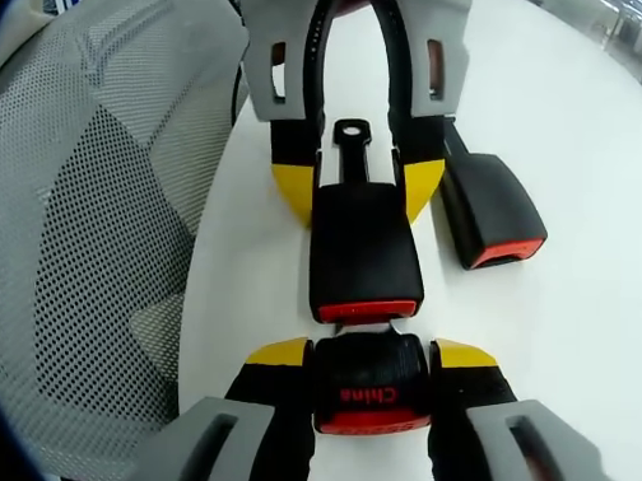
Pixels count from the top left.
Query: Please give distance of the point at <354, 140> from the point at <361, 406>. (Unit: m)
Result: 0.165 m.
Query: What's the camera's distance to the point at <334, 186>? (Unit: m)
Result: 0.146 m.
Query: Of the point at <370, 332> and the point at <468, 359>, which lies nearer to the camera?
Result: The point at <468, 359>.
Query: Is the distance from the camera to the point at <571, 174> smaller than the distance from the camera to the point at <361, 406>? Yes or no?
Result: No.
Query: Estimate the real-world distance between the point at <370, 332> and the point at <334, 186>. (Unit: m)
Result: 0.079 m.
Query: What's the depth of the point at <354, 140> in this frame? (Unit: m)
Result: 0.183 m.
